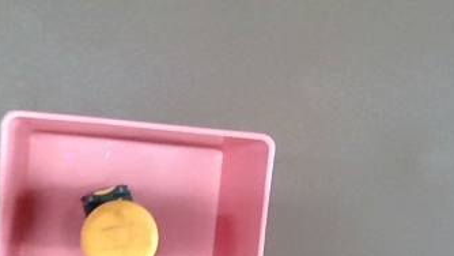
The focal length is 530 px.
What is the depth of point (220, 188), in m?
0.350
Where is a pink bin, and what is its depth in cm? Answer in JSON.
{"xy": [201, 180], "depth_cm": 35.0}
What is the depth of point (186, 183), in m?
0.349
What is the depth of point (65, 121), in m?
0.275
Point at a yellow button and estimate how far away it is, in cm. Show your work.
Position in the image: (120, 232)
Edges: (80, 238), (158, 238)
Apparent span = 158 − 80 = 78 px
Actual span ≈ 3.9 cm
Distance = focal length × actual span / apparent span = 530 × 3.9 / 78 = 26.5 cm
